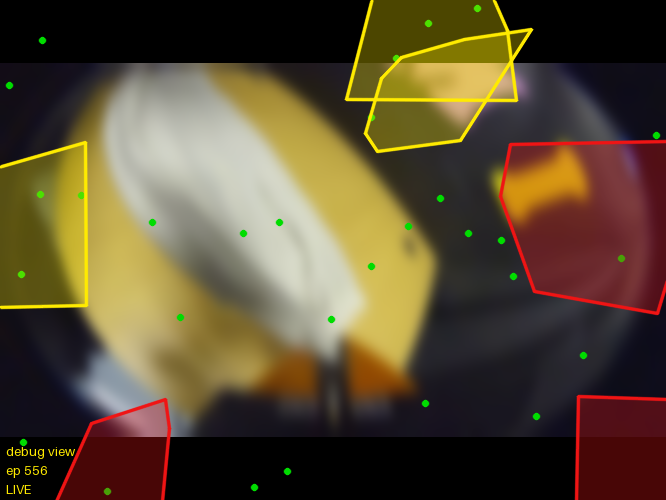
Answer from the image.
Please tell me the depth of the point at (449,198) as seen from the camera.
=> 22.1 inches
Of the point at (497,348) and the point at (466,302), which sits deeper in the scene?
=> the point at (466,302)
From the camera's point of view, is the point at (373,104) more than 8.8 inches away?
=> yes
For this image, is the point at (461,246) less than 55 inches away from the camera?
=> yes
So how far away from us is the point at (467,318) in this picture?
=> 25.6 inches
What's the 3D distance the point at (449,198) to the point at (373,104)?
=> 15.5 inches
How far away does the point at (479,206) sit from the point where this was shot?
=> 20.4 inches
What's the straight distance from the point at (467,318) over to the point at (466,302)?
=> 2.9 inches
